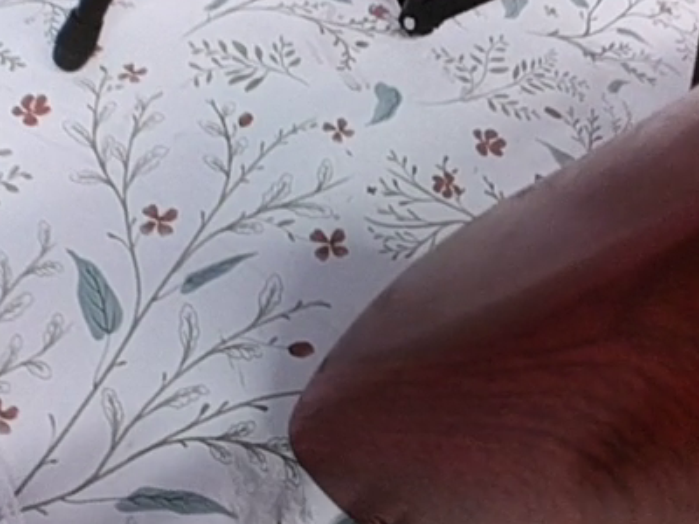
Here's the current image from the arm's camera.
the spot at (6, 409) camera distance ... 6 in
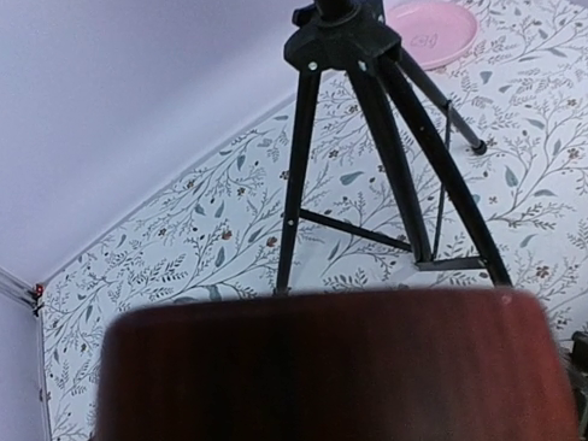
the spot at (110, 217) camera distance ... 27 in
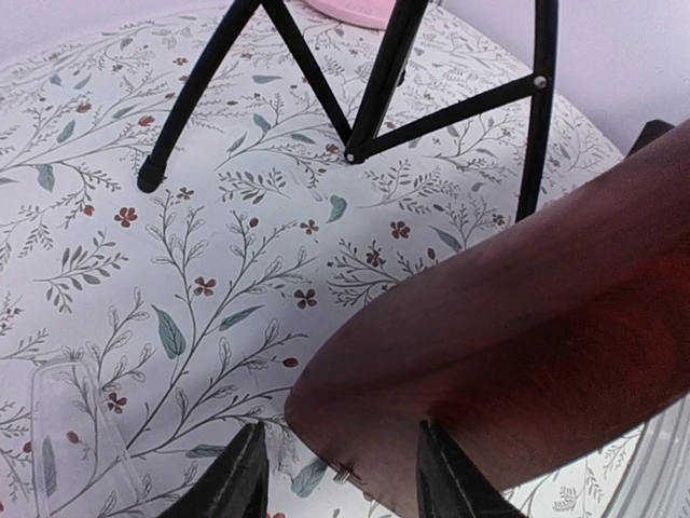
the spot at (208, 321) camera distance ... 8 in
